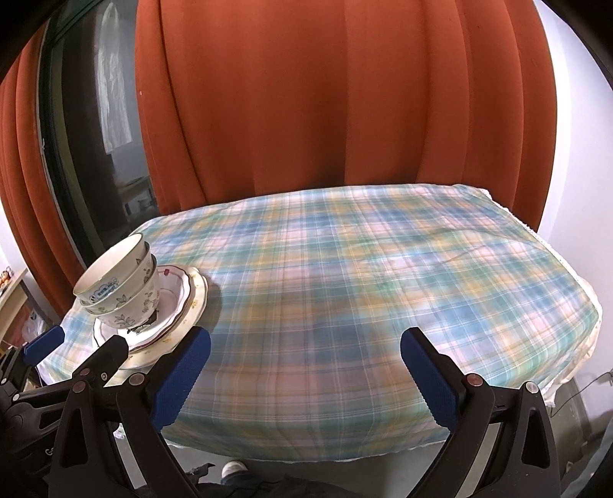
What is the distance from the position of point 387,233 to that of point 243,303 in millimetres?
300

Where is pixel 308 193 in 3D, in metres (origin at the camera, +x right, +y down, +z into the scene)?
(0.010, -0.195, 0.644)

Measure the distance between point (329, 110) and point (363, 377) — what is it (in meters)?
0.597

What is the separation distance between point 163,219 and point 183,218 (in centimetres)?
9.7

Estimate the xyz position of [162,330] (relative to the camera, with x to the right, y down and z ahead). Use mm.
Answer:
(-162, 77, 226)

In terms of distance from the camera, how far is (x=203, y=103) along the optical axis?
1.540ft

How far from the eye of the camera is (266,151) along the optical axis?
585 millimetres

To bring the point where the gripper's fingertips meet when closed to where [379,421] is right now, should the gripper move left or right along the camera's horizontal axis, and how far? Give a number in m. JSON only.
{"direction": "right", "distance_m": 0.069}

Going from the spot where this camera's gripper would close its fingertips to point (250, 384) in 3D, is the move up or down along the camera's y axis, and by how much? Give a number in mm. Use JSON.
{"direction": "down", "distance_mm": 92}

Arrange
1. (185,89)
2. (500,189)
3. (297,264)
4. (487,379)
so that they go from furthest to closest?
(500,189)
(185,89)
(297,264)
(487,379)

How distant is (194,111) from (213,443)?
695 millimetres

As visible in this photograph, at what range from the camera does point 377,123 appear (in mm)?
526

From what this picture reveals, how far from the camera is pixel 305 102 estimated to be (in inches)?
19.78

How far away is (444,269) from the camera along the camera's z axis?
1.104 feet

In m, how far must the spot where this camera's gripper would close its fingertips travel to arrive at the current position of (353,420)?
0.130

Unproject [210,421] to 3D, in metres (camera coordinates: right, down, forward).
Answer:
(-0.096, 0.162, 0.188)

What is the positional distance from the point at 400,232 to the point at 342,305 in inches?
9.02

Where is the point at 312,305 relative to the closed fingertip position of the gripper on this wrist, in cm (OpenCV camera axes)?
(0.8, 2.1, 18.2)

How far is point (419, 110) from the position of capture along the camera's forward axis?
19.68 inches

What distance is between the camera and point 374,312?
0.950 ft

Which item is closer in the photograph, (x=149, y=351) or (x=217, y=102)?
(x=149, y=351)

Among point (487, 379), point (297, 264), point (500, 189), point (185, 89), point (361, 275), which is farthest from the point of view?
point (500, 189)

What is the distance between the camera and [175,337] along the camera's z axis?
0.229 m

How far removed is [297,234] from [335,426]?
36.1 centimetres

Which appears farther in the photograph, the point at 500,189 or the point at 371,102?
the point at 500,189

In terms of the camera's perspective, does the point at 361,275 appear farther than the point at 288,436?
Yes

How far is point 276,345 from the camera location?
264 millimetres
